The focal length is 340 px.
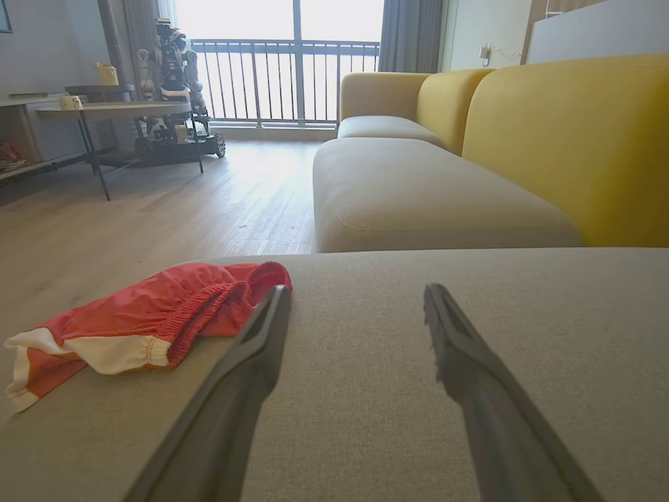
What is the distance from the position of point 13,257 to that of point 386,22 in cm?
342.4

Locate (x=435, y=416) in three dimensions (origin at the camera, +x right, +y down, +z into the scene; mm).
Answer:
(72, 119, 243)

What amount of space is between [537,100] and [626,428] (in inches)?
40.07

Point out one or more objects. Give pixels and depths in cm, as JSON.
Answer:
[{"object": "side table", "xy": [118, 115], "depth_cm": 183.5}]

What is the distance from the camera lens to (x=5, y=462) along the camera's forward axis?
0.241 m

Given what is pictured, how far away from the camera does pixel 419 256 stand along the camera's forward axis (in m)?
0.470

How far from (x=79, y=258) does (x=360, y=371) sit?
1453mm

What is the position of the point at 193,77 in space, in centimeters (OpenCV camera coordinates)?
(-109.9, -135.0, 265.2)

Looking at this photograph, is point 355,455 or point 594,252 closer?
point 355,455

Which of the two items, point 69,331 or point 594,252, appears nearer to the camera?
point 69,331

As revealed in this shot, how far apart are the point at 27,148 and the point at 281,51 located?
251.2cm

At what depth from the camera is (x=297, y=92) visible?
3.691 m

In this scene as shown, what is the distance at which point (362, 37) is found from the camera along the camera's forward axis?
3.447m

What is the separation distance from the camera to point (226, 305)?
0.336 m

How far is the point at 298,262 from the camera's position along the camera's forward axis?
0.468m

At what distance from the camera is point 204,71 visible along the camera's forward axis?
364.9 centimetres

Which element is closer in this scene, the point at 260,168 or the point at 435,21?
the point at 260,168

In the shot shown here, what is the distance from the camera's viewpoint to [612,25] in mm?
1059
